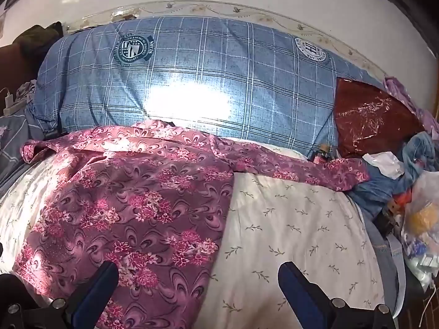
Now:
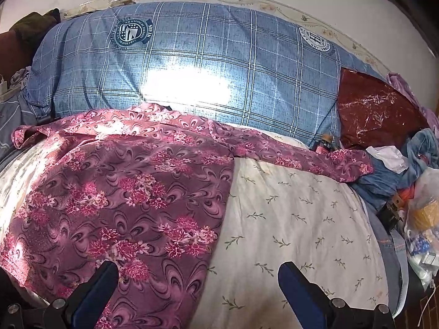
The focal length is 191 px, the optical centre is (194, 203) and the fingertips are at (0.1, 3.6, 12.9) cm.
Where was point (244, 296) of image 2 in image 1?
[242, 300]
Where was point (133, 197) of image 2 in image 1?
[142, 213]
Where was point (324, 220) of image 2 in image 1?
[318, 229]
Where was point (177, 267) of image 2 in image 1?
[182, 275]
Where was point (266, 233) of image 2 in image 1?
[262, 243]
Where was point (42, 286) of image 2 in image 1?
[60, 293]
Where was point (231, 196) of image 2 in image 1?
[231, 210]
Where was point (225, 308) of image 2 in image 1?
[226, 311]
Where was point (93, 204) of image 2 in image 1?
[105, 219]
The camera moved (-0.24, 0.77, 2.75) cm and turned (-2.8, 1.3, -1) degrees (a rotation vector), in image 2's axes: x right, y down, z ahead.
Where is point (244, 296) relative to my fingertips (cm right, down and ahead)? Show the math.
In image 1: (242, 300)
Lens distortion: too large to triangulate
Depth by eye ≈ 18.4 cm
Right of the camera ≈ 5.4 cm
Down from the camera ≈ 10.1 cm
Offset = (right, down, depth) - fingertips = (5.4, 10.1, 18.4) - (0.1, 3.6, 12.9) = (5.3, 6.5, 5.5) cm
Would closing now pinch that exact spot? no
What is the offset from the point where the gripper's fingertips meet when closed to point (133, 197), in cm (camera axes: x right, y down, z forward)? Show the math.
In image 1: (142, 213)
Lens distortion: small
With the camera's turn undone = (142, 213) rotated by (2.8, -1.3, 1) degrees = (137, 203)
Parallax in y = 203 - 197 = 6 px, too small to triangulate
Depth by eye ≈ 24.0 cm
Right of the camera ≈ -7.9 cm
Down from the camera ≈ -0.8 cm
Offset = (right, down, depth) - fingertips = (-7.9, -0.8, 24.0) - (0.1, 3.6, 12.9) = (-8.0, -4.4, 11.1) cm
Would closing now pinch that exact spot? no
